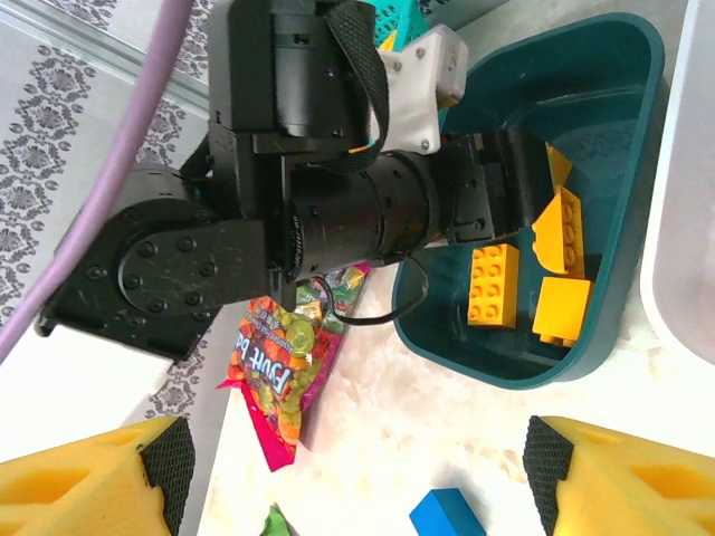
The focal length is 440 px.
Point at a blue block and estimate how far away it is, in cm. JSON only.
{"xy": [442, 514], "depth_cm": 31.1}
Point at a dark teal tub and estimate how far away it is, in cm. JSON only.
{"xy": [584, 84], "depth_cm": 33.3}
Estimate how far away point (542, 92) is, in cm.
35.8
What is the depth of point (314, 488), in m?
0.478
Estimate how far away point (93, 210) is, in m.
0.133
